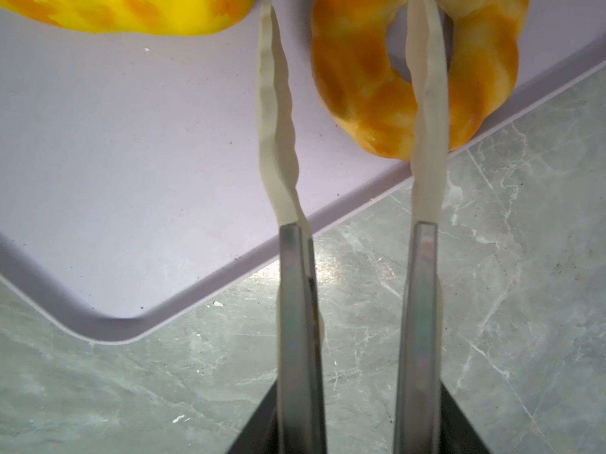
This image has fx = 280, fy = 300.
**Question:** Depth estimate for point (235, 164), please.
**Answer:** Around 167 mm

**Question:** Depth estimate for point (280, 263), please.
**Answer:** Around 80 mm

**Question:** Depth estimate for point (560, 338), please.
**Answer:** Around 203 mm

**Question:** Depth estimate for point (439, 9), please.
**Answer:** Around 129 mm

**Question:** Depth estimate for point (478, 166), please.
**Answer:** Around 159 mm

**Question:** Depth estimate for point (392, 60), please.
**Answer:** Around 142 mm

